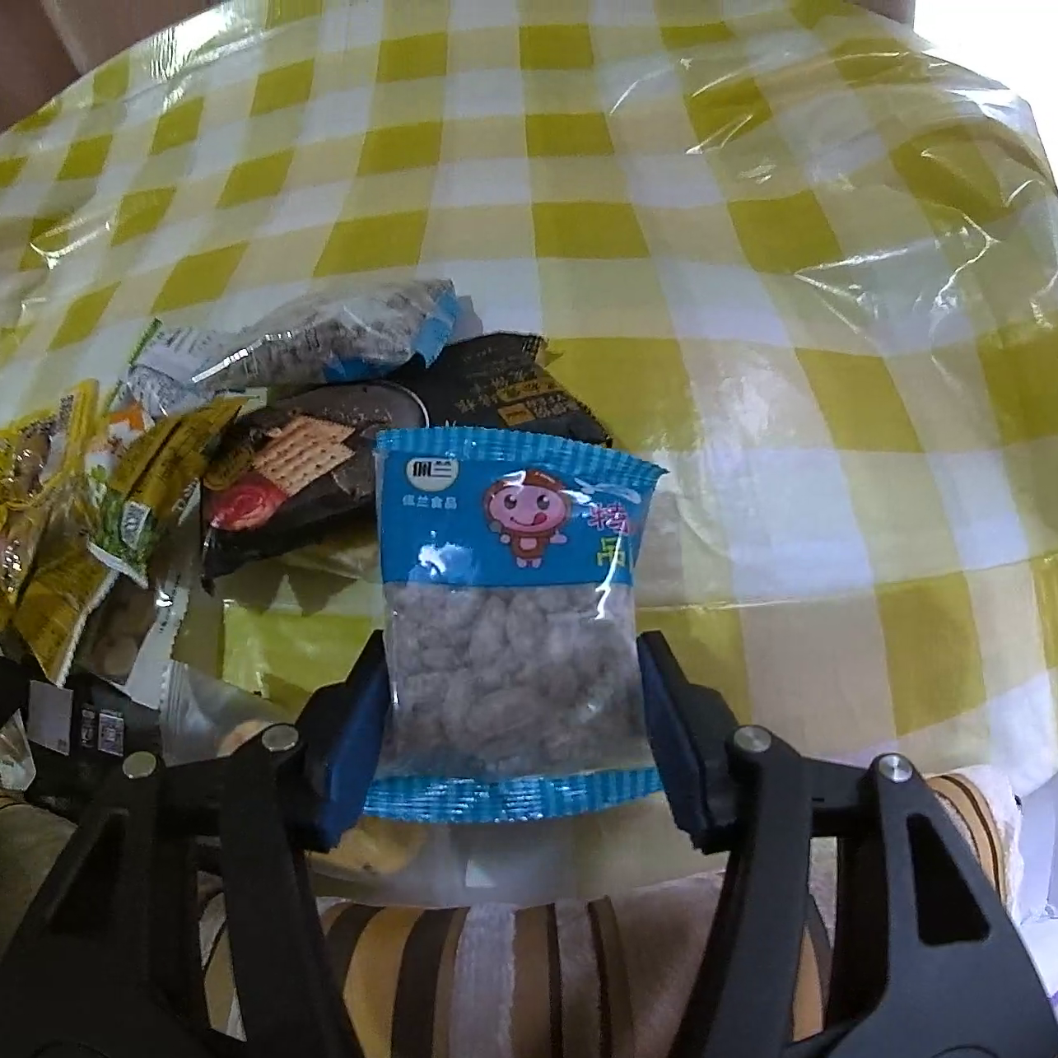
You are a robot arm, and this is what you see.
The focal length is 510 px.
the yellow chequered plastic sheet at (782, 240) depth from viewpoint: 0.212 m
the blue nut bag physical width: 0.055 m
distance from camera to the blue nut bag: 0.113 m
